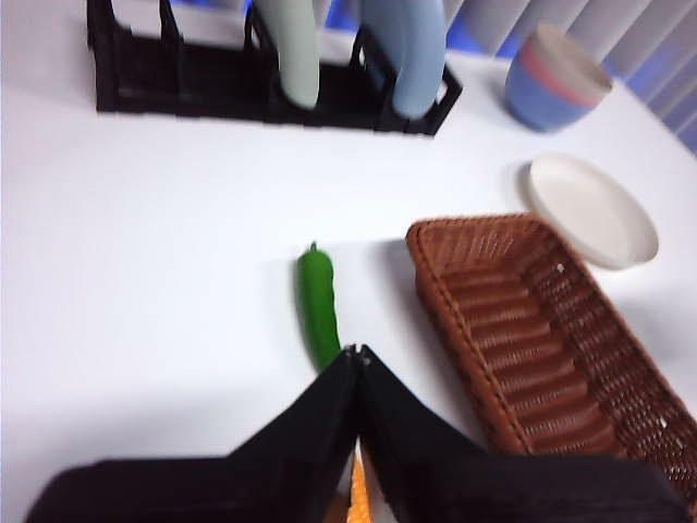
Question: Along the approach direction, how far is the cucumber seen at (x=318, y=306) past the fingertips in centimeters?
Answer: 24.7

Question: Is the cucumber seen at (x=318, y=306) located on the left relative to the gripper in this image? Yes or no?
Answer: Yes

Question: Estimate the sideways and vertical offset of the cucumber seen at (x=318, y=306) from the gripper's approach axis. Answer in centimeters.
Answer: left by 3.1, then down by 10.2

